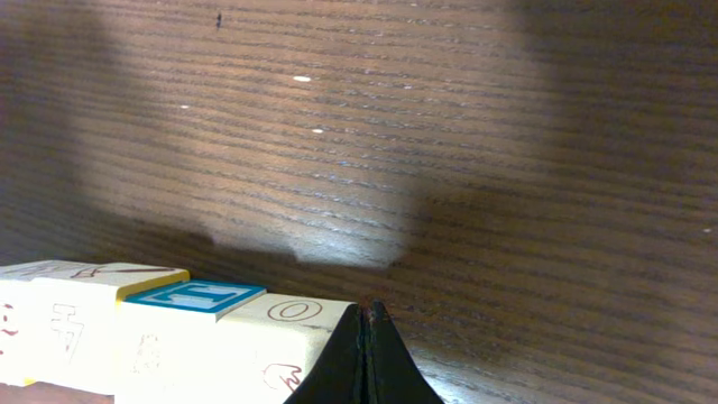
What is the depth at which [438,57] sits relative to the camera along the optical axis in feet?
0.357

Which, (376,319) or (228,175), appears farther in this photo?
(228,175)

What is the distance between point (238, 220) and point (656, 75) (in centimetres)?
12.9

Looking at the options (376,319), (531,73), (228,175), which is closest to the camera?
(376,319)

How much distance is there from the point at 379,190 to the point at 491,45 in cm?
5.3

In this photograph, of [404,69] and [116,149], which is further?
[116,149]

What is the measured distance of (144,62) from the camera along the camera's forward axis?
135mm

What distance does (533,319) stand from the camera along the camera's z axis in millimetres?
101

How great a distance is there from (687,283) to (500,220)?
0.155ft

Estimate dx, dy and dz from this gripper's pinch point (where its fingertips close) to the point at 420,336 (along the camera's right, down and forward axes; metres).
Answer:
(0.019, 0.006, 0.013)

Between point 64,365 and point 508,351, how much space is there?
12.2cm

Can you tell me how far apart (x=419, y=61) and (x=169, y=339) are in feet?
0.338

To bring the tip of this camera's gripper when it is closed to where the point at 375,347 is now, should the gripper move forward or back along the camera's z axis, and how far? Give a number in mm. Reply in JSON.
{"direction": "back", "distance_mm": 26}

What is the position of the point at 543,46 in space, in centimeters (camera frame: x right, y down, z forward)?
(5.3, -4.3, 10.2)

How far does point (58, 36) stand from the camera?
14.6cm

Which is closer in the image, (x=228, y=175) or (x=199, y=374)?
(x=199, y=374)

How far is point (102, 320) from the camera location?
0.311 ft

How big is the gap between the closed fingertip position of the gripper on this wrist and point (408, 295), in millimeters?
23

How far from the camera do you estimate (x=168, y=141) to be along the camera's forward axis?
13.2cm

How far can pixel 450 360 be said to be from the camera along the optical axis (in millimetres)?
106

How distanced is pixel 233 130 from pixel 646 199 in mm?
124

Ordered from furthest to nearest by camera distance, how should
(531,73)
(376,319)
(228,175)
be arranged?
(228,175) > (531,73) > (376,319)

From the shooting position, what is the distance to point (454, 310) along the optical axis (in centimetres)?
10.6

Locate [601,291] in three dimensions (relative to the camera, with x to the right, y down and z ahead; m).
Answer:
(0.066, 0.024, 0.097)

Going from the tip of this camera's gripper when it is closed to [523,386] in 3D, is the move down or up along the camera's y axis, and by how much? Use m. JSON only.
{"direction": "down", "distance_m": 0.017}

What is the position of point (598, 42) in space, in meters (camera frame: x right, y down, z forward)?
(0.066, -0.043, 0.098)

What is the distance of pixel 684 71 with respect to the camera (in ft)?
0.306
